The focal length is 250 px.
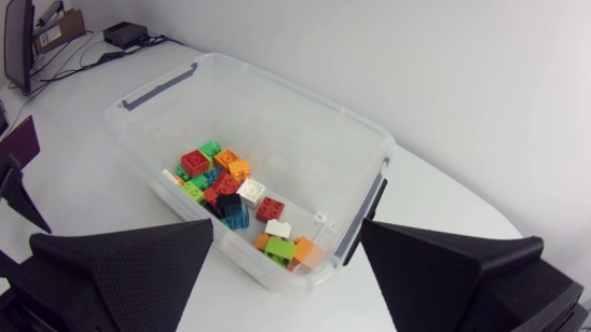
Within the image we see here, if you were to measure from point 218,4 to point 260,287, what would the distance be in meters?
0.679

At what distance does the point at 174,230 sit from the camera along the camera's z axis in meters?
0.071

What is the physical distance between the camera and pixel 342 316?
0.904ft

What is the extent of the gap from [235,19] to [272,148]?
0.443 m

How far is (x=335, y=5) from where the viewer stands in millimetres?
413

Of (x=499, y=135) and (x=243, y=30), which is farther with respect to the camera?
(x=243, y=30)

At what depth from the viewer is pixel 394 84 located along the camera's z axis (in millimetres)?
455

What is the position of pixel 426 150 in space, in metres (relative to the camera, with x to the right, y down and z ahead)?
(0.297, -0.034, 0.500)

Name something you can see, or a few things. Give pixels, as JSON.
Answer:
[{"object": "clear container", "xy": [277, 94]}]

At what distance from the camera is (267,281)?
143 millimetres

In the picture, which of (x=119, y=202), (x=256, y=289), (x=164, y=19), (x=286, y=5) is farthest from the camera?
(x=164, y=19)

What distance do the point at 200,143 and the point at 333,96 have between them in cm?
32.9

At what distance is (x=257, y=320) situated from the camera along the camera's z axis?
259 millimetres

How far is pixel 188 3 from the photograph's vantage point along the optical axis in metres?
0.595

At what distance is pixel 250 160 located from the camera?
0.374 m

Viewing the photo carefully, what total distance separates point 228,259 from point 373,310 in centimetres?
21.3

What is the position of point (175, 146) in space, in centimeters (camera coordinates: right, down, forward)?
(-17.6, -2.9, 32.9)

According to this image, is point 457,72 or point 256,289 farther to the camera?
point 457,72
